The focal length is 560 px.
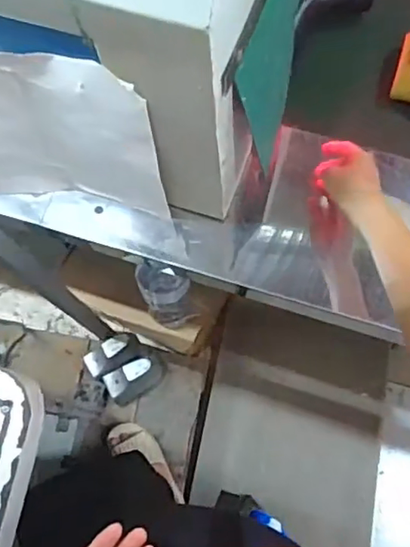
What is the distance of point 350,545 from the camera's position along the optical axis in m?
1.259

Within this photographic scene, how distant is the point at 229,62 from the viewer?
45.3cm

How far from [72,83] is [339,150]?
32.4cm

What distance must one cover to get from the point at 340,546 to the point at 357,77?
1.001 meters

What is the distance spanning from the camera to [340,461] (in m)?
1.305

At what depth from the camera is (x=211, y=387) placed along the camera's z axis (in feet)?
4.426

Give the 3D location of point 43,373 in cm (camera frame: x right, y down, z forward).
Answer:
(-37.5, 23.0, 135.3)

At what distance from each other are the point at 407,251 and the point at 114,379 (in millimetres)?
883

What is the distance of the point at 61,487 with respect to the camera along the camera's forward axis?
3.401 feet

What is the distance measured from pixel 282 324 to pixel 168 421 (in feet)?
1.145

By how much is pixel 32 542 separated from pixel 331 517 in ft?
2.128

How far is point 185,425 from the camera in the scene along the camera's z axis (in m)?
1.268

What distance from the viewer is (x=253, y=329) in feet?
4.473

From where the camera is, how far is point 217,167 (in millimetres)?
582

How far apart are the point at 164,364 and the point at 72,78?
91.6cm

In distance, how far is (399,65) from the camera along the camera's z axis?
77.0 centimetres

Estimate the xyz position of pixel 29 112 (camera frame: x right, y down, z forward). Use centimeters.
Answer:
(-17.7, -16.5, 57.5)

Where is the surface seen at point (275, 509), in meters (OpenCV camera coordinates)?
(0.164, 0.532, 1.297)
